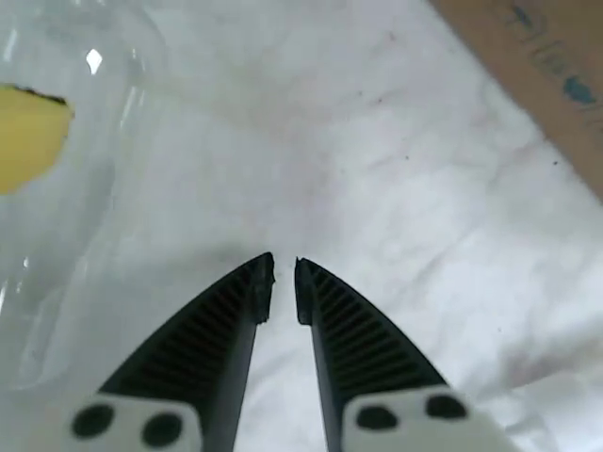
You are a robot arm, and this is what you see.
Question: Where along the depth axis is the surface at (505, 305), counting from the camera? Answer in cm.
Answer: roughly 14.5 cm

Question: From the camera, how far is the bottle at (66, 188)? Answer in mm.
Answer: roughly 142 mm

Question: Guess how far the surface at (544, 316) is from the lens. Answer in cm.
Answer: roughly 14.5 cm

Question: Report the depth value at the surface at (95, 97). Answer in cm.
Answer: roughly 14.0 cm

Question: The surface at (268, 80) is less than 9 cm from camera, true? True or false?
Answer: false

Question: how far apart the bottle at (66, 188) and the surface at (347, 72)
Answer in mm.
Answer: roughly 100 mm

